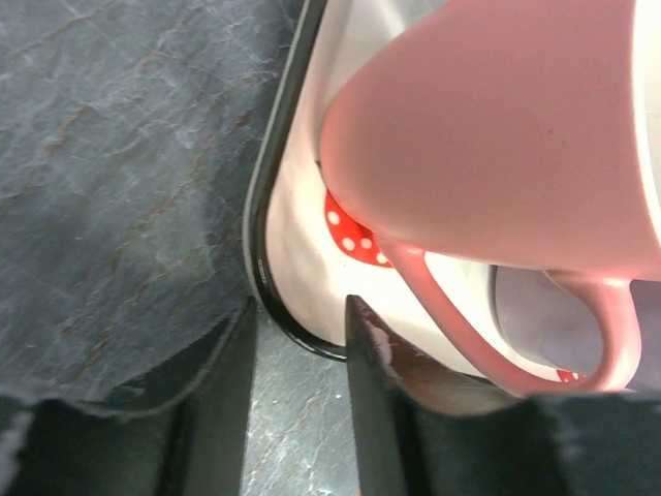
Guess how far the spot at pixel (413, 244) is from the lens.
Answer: 13.7 cm from the camera.
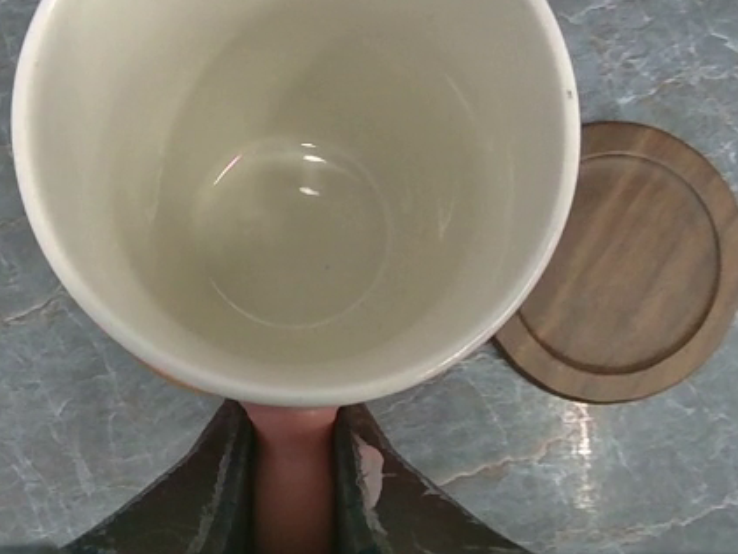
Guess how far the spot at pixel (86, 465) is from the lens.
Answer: 23.5 cm from the camera.
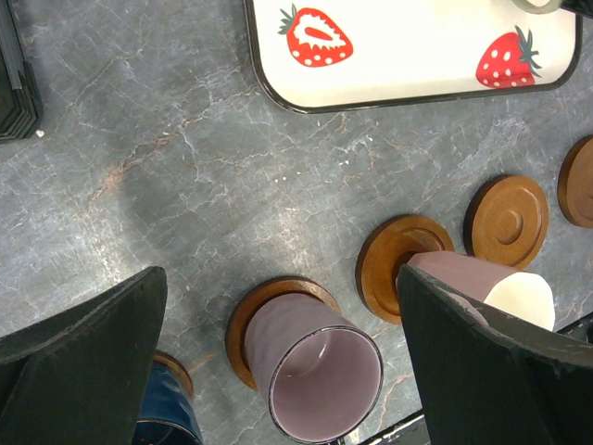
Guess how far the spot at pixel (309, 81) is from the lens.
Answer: 33.3 cm from the camera.
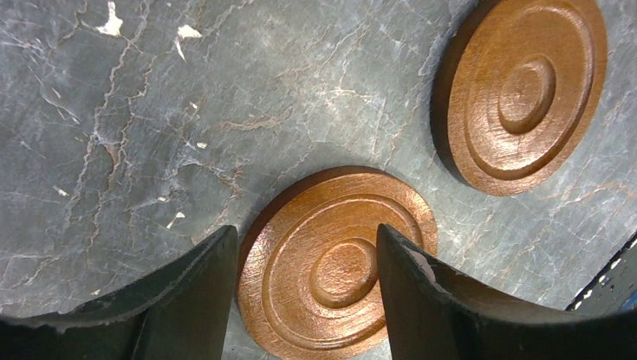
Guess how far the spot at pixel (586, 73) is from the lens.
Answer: 20.7 cm from the camera.
